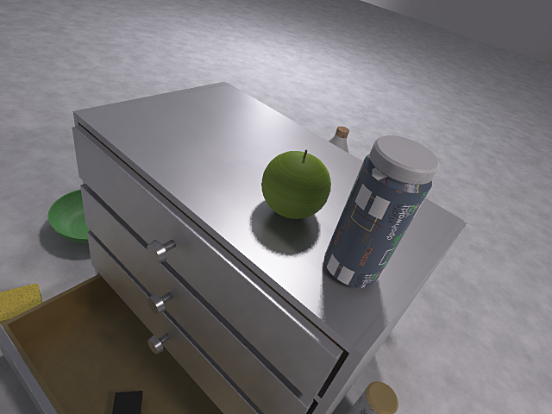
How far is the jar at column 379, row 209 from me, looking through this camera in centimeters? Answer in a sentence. I'd say 31.6 cm.
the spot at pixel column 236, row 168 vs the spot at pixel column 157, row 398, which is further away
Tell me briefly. the spot at pixel column 157, row 398
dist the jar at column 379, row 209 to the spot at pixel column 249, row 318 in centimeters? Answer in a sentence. I get 18.5 cm.
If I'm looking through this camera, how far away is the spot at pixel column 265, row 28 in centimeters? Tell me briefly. Roughly 266.7 cm.
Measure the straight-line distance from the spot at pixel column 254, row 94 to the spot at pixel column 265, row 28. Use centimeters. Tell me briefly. Best guess: 119.7 cm.
